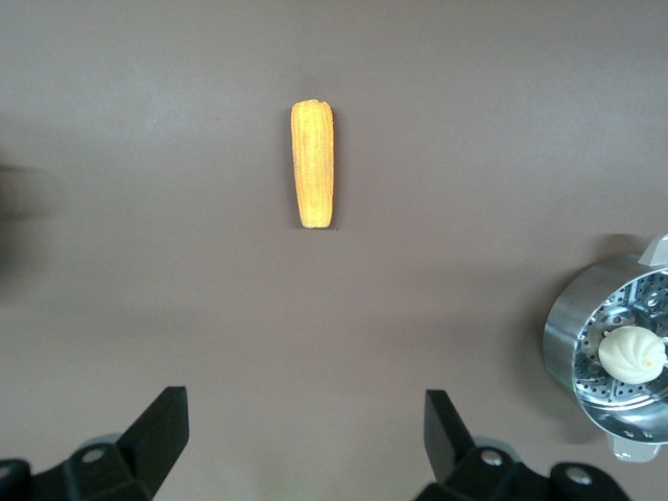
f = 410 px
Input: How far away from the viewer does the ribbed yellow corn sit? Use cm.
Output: 48
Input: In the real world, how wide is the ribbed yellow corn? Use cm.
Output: 5
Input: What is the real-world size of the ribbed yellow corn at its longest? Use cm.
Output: 15
